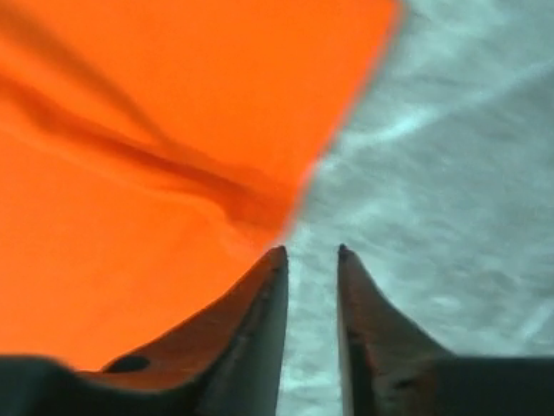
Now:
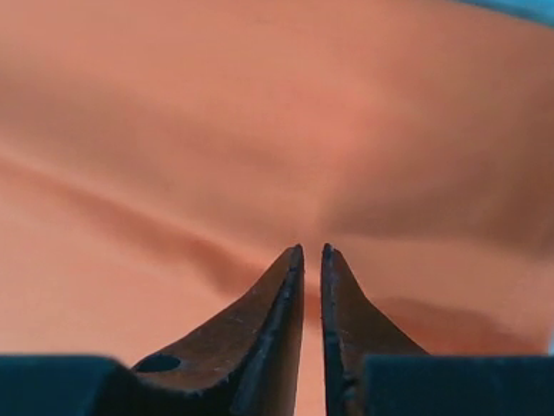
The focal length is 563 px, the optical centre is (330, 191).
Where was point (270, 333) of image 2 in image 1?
on the gripper
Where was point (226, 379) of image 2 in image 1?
on the gripper
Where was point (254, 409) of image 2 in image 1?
on the gripper
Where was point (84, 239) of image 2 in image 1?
out of view
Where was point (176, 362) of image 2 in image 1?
on the gripper
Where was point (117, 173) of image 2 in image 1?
out of view
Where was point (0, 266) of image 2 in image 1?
out of view
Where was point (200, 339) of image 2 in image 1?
on the gripper
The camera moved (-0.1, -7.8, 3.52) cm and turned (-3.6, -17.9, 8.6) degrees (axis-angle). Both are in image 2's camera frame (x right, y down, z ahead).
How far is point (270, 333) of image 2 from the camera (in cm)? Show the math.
In image 1: it moves with the camera, so can't triangulate
Depth by eye: about 9.3 cm
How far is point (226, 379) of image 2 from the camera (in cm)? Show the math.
In image 1: it moves with the camera, so can't triangulate
Depth by eye: about 6.5 cm
